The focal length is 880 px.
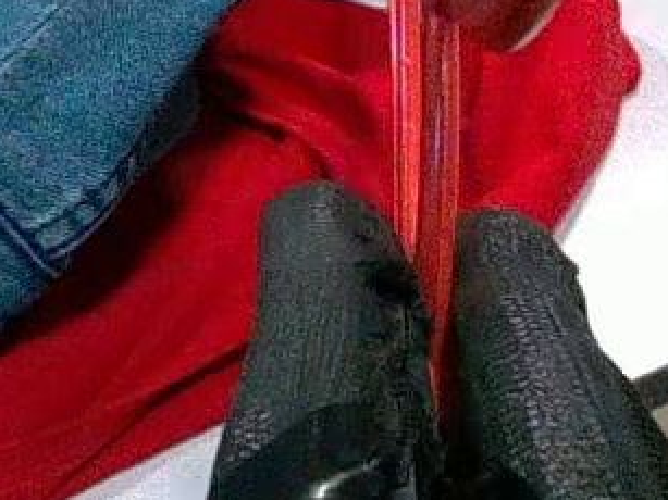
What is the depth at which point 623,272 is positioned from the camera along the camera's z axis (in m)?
0.26

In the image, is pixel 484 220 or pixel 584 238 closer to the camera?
pixel 484 220

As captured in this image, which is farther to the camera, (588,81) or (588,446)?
(588,81)

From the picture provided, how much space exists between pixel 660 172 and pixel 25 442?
8.21 inches

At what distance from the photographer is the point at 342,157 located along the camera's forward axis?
0.26 meters

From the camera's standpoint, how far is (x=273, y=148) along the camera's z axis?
0.27 meters

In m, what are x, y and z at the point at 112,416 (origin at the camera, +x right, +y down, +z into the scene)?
(-0.052, 0.039, 0.215)

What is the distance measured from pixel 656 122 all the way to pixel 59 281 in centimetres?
21.0

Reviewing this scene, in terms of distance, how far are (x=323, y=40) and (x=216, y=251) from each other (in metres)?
0.10

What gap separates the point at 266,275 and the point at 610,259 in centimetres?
20.5

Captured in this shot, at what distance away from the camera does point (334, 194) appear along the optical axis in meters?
0.08

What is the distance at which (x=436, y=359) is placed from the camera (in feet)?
0.26

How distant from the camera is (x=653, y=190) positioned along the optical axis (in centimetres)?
28.3

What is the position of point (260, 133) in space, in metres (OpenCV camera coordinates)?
(-0.023, -0.037, 0.280)

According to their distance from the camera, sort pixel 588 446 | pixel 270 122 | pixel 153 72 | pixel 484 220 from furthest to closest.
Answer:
pixel 270 122 > pixel 153 72 > pixel 484 220 > pixel 588 446

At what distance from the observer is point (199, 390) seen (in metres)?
0.22

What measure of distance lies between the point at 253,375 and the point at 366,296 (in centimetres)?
1.1

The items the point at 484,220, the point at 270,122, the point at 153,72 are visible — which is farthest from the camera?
the point at 270,122

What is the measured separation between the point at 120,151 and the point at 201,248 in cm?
4.5

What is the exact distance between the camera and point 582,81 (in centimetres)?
29.1

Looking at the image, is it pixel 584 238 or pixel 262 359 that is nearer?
pixel 262 359

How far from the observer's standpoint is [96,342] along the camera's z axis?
228 millimetres

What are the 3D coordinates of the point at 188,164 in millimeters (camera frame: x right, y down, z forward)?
(-45, -27, 274)
